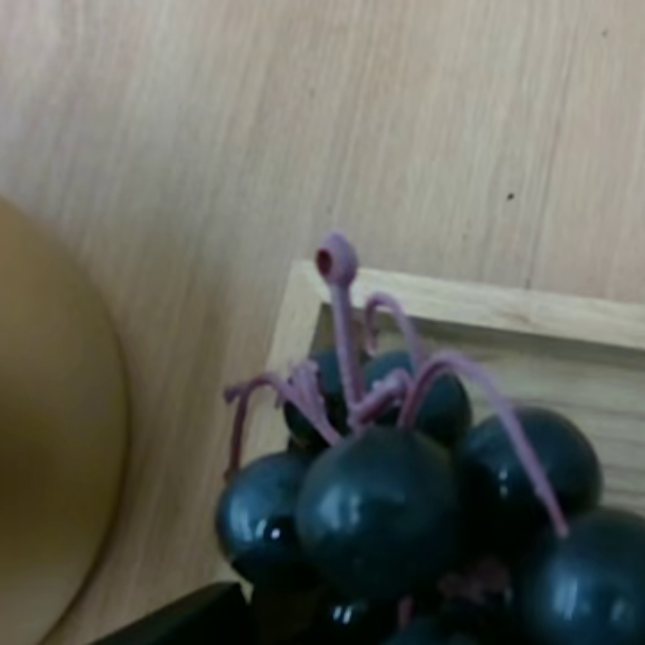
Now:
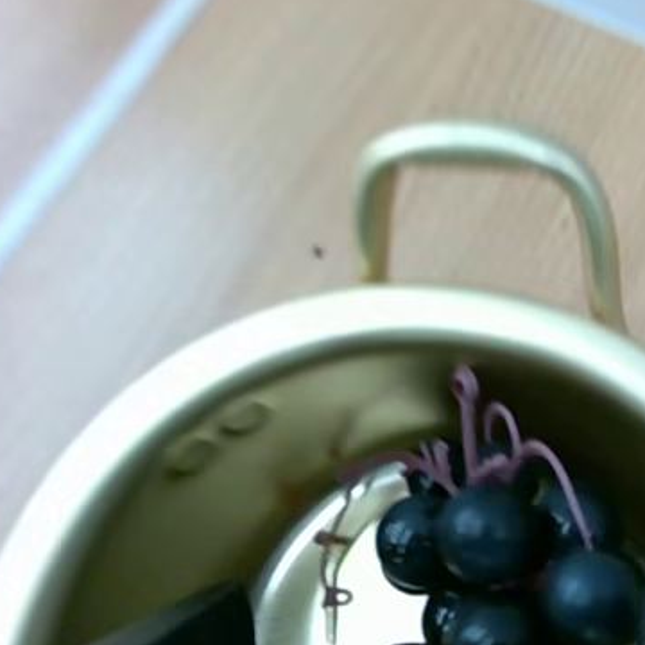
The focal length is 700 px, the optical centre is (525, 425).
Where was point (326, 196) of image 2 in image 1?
out of view
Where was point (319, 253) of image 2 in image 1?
out of view
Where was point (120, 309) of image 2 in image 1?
out of view
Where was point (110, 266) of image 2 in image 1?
out of view
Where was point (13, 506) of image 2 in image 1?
out of view
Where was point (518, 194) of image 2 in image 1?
out of view
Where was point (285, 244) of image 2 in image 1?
out of view
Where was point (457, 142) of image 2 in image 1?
out of view
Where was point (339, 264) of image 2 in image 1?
out of view
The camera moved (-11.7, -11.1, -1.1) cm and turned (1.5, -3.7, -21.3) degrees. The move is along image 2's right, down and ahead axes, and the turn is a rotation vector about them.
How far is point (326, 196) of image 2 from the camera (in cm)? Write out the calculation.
Match in image 1: out of view, so can't triangulate
Depth: about 23.0 cm
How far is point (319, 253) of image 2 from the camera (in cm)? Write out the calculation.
Match in image 1: out of view, so can't triangulate
Depth: about 22.6 cm
